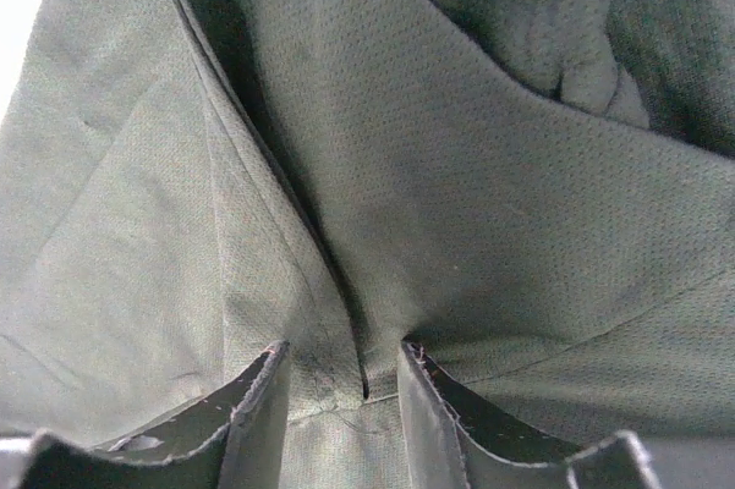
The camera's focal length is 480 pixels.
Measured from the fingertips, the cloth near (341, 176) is 5.5 cm away.
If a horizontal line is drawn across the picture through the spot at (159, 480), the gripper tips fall above it.
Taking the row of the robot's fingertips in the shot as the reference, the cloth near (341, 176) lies above it.
